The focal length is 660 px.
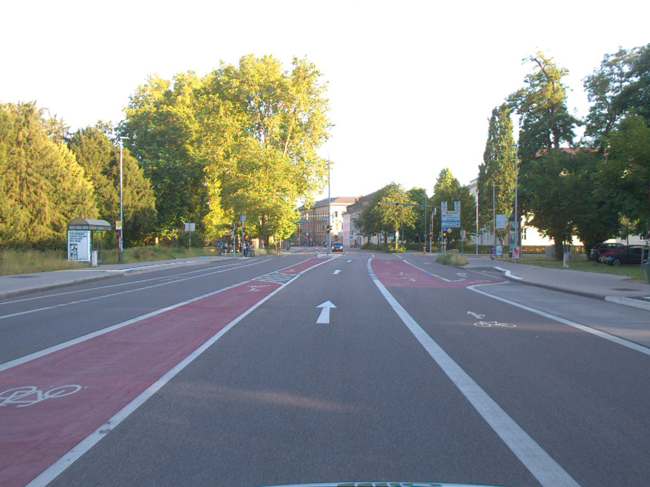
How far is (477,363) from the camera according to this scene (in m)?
8.24

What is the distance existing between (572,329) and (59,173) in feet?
234

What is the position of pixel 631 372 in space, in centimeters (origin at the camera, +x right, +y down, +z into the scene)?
(367, 147, 771)

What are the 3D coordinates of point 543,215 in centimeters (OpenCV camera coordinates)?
(1877, -227, 5554)

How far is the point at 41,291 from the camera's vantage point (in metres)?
23.7

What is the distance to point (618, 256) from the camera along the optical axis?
48.8 metres

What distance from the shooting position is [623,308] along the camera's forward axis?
15575 millimetres

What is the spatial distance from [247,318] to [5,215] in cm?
5842

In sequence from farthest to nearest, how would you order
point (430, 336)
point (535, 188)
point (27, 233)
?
point (27, 233), point (535, 188), point (430, 336)

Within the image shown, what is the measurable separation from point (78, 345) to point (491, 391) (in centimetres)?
617

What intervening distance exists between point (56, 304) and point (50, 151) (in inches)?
2390

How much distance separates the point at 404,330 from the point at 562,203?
135 feet

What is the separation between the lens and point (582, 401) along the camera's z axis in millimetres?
6277

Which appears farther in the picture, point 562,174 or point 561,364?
point 562,174

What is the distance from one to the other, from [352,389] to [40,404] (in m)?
2.93

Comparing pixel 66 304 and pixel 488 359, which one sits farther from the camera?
pixel 66 304

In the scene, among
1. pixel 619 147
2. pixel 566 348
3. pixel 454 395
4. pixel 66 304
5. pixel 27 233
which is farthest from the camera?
pixel 27 233

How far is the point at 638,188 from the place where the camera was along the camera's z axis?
2495 centimetres

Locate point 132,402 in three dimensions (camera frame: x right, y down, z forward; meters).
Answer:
(-1.77, 1.40, 6.13)

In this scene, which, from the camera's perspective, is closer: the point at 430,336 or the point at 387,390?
the point at 387,390

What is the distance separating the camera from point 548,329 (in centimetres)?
1146

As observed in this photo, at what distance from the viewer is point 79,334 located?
11019mm

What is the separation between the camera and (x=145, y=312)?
14.7 m
